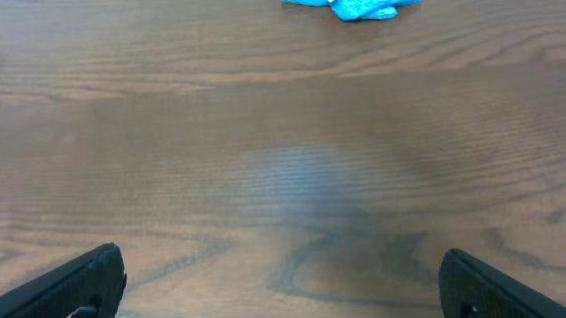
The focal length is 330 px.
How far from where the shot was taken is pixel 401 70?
0.365 meters

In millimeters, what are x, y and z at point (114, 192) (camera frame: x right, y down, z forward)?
(-163, 33, 313)

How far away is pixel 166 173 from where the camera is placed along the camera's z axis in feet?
1.047

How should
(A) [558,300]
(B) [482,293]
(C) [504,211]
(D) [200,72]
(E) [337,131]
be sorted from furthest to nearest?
(D) [200,72] > (E) [337,131] > (C) [504,211] > (A) [558,300] > (B) [482,293]

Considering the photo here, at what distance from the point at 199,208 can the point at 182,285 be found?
6.6cm

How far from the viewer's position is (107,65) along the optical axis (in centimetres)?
40.8

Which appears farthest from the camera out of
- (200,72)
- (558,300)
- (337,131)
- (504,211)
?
(200,72)

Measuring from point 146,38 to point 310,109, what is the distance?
0.252 meters

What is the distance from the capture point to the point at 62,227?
29.8cm

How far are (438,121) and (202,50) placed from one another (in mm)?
287

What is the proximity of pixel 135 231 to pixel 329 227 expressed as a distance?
0.565 feet

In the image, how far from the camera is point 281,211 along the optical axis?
11.44 inches

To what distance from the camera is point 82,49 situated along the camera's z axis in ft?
1.406

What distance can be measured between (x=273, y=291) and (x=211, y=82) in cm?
24.0

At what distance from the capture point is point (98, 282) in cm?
8.4

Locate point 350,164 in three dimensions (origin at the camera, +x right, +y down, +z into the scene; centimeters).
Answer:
(6.4, 0.5, 30.9)

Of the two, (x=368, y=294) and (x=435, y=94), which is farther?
(x=435, y=94)

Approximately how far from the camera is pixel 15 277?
27.8 centimetres

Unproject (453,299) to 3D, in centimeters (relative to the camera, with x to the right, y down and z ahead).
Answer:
(4.4, 3.6, 8.5)

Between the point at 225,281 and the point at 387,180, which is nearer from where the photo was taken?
the point at 225,281

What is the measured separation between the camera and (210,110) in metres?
0.357

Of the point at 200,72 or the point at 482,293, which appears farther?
the point at 200,72

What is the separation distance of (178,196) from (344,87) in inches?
8.20
